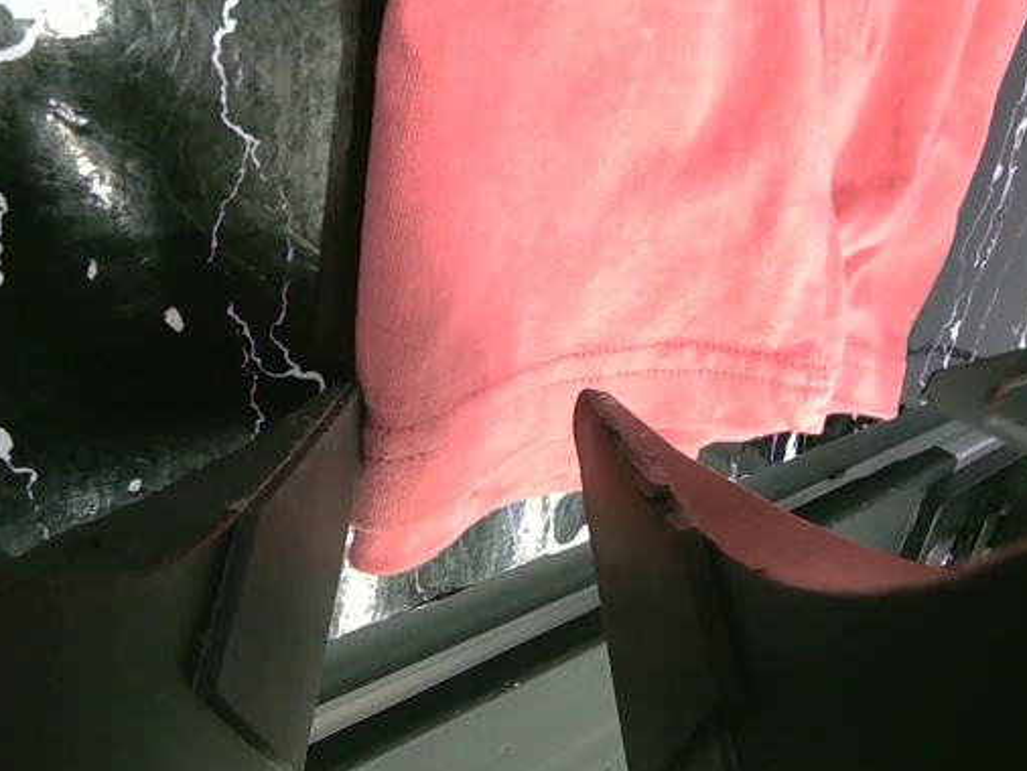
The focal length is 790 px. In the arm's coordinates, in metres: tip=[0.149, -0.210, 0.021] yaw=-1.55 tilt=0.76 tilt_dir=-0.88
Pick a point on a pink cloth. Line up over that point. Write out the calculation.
Pink cloth: at (693, 55)
Going straight down, the gripper lands at: (457, 411)
Error right in the picture: about 0.056 m
Error up in the picture: about 0.062 m
Picture right, in the arm's axes = (cos(yaw), sin(yaw)) = (cos(-1.55), sin(-1.55)) = (0.021, -1.000)
Picture up, in the arm's axes = (-sin(yaw), cos(yaw)) = (1.000, 0.021)
Move = error right * picture right + error up * picture up = 0.056 * (0.021, -1.000) + 0.062 * (1.000, 0.021) = (0.063, -0.055) m
New position = tip + move = (0.149, -0.210) + (0.063, -0.055) = (0.212, -0.265) m
Length of the move = sqrt(0.063^2 + (-0.055)^2) = 0.084 m
Lined up already (within 0.02 m)? 0.084 >= 0.02, so no
